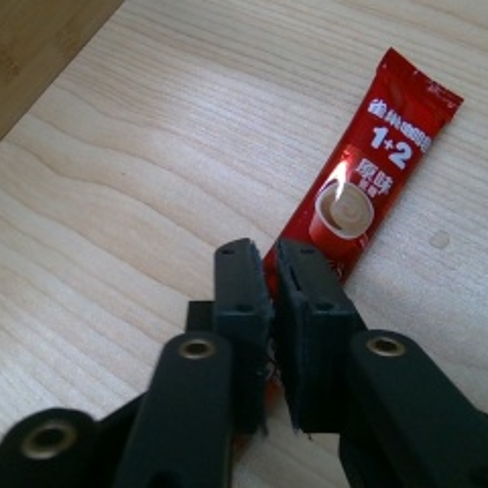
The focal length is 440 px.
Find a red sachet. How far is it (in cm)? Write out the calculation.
Pixel: (409, 106)
Edges: (336, 145), (402, 188)
Apparent size = √((402 - 336)² + (188 - 145)²) = 79 px
True size ≈ 2.2 cm
Depth = focal length × true size / apparent size = 440 × 2.2 / 79 = 12.3 cm
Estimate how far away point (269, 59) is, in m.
0.16
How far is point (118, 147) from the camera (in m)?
0.15
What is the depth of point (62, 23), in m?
0.16
